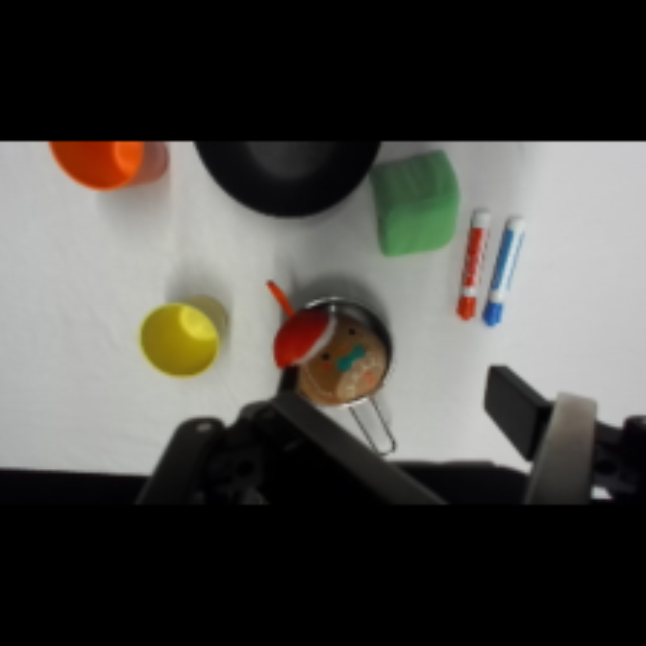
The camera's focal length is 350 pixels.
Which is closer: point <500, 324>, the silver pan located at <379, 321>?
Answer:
The silver pan located at <379, 321>.
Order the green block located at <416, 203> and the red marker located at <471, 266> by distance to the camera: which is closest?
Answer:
The green block.
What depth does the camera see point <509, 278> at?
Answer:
40.9 centimeters.
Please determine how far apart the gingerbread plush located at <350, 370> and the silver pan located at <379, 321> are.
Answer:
6.2 centimeters.
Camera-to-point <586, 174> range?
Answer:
38.8 centimeters.
